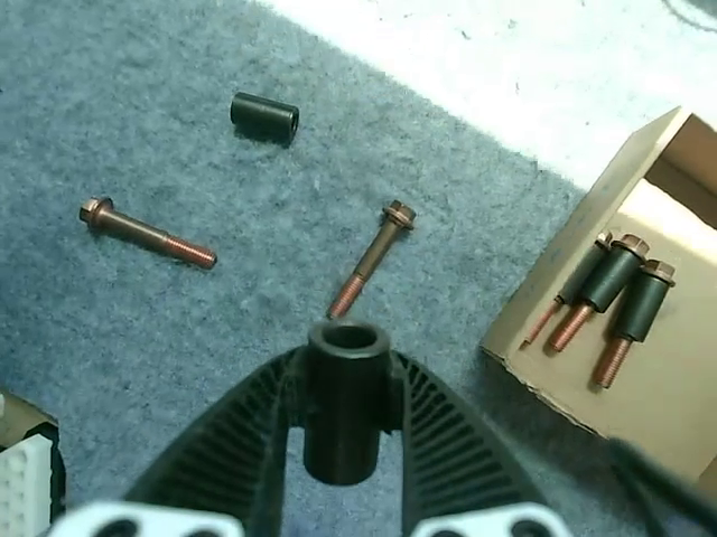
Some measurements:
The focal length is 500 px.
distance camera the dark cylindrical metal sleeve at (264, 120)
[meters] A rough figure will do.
0.28 meters
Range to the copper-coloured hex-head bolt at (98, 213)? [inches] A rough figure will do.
11 inches
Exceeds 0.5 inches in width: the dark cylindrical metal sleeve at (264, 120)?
yes
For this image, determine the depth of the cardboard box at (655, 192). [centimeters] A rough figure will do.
29 centimeters
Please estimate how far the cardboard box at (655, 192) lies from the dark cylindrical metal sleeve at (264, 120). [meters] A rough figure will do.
0.23 meters
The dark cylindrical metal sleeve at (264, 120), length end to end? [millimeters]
37 millimeters
